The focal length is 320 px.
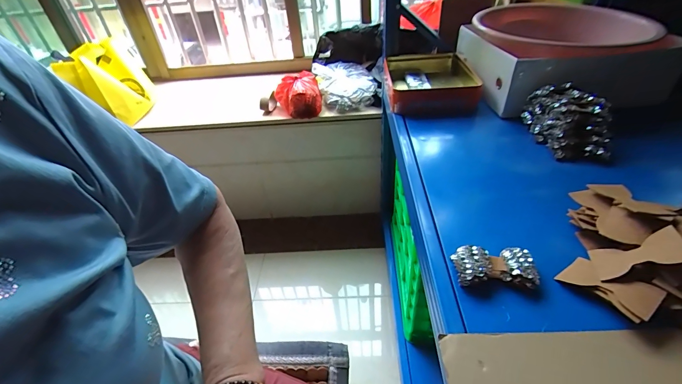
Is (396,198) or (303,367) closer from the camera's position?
(303,367)

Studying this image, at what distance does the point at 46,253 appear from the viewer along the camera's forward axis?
0.547ft

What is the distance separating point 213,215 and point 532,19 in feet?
3.420

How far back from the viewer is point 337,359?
0.480m

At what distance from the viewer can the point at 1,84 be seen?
0.545ft

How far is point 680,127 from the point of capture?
668mm

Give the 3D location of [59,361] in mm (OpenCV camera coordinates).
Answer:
(-139, 84, 160)

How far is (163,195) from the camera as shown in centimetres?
27.2

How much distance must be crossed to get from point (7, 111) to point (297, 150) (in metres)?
1.083

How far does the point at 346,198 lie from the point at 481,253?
40.45 inches

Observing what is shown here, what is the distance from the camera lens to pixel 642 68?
2.318 ft

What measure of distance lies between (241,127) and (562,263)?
3.509 feet

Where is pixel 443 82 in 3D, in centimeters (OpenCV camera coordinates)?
(29.4, -31.4, 92.4)

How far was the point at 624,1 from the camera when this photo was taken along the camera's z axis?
0.868 metres

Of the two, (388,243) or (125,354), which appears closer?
(125,354)

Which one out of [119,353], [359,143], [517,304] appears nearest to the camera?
[119,353]

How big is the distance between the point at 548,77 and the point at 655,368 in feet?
1.892

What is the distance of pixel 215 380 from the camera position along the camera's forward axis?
266 millimetres

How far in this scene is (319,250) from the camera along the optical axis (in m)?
1.295

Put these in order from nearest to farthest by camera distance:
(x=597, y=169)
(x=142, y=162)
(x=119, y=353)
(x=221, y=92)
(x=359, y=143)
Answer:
(x=119, y=353) < (x=142, y=162) < (x=597, y=169) < (x=359, y=143) < (x=221, y=92)

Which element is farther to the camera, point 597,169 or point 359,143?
point 359,143

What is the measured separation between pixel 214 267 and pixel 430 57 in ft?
2.814

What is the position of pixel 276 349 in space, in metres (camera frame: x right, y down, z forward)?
(-0.097, 0.238, 0.486)
